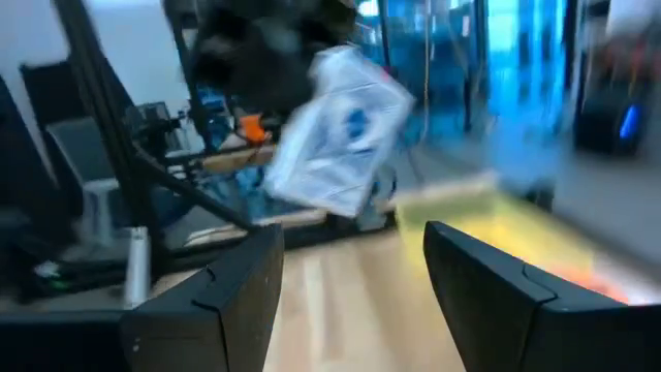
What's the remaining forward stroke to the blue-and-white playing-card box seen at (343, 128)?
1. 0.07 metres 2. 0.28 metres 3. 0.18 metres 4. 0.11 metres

4.

